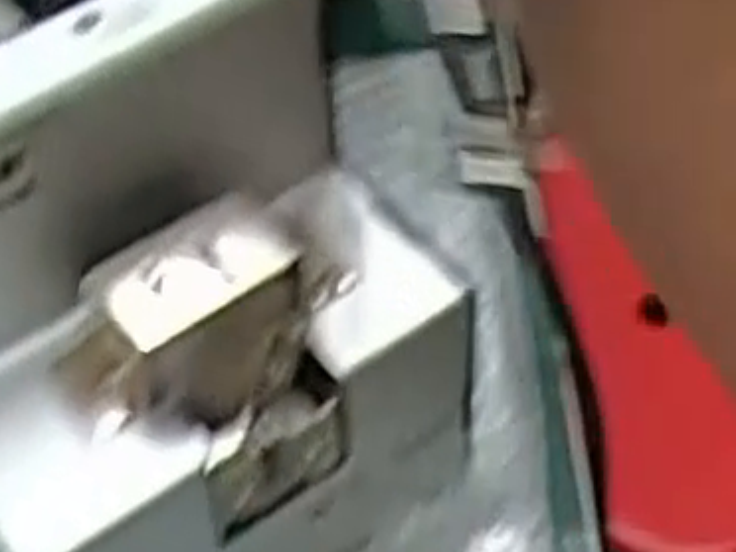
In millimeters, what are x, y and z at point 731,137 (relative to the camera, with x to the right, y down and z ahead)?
(59, -22, 248)

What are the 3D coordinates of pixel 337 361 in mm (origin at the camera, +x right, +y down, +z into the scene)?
(-7, 20, 358)

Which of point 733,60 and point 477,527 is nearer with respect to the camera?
point 733,60

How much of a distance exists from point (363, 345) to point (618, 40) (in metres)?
0.146

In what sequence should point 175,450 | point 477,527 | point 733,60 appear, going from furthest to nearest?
point 477,527, point 175,450, point 733,60

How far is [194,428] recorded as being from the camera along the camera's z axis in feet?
1.123

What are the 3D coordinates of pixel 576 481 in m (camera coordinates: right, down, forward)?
(0.057, 0.056, 0.426)

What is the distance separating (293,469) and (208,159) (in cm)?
7.9

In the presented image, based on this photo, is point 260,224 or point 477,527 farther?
point 477,527

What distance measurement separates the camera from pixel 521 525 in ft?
1.348

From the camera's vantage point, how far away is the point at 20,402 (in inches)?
13.59

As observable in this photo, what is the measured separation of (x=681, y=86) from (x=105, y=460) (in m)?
0.160

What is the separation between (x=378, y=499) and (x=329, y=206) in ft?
0.276

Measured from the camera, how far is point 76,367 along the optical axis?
1.136ft

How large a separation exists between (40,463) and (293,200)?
0.086m

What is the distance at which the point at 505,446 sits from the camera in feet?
1.384

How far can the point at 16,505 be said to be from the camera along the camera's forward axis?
1.094ft

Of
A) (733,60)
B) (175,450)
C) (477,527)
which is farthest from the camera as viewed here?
(477,527)

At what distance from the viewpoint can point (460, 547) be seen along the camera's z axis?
40.7 centimetres

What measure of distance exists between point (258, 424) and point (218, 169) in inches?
2.66

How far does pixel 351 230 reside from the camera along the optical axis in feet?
1.245

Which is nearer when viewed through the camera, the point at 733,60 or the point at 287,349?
the point at 733,60

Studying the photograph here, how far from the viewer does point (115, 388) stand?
1.121 ft
